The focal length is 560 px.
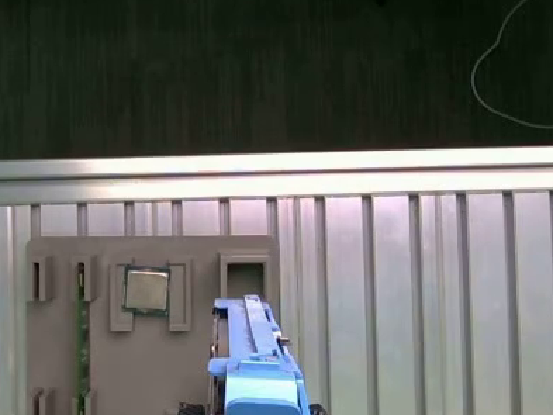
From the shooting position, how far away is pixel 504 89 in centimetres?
134.4

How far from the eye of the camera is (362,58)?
130.5 cm

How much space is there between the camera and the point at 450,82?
1.329 meters

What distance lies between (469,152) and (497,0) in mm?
1030

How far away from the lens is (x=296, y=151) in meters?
1.290

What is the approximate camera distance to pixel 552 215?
0.492m

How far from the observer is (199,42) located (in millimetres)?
1263

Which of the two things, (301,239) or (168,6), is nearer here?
(301,239)

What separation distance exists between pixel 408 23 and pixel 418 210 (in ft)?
3.150

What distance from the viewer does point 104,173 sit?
452 mm

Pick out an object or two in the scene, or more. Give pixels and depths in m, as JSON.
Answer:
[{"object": "grey fixture plate", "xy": [152, 338], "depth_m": 0.447}, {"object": "small square chip", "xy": [144, 291], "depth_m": 0.436}, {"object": "slatted table", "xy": [473, 338], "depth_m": 0.484}, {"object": "disk", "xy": [259, 388], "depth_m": 0.127}]

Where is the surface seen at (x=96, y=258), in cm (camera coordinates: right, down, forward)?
(-14.5, 4.1, 43.8)

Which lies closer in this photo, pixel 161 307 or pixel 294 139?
pixel 161 307

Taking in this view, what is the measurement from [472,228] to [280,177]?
0.166 metres

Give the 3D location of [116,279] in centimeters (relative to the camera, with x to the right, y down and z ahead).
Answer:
(-12.9, 5.8, 43.8)

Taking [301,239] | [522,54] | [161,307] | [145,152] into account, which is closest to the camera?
[161,307]

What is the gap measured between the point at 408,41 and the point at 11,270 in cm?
111.0

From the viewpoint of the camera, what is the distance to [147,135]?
125.1 cm
